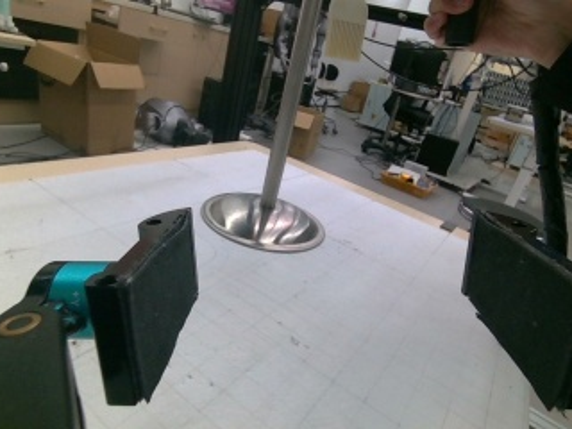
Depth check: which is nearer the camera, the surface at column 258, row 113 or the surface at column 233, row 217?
surface at column 233, row 217

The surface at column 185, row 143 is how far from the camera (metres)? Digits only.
2.6

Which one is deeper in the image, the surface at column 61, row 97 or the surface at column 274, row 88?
surface at column 274, row 88

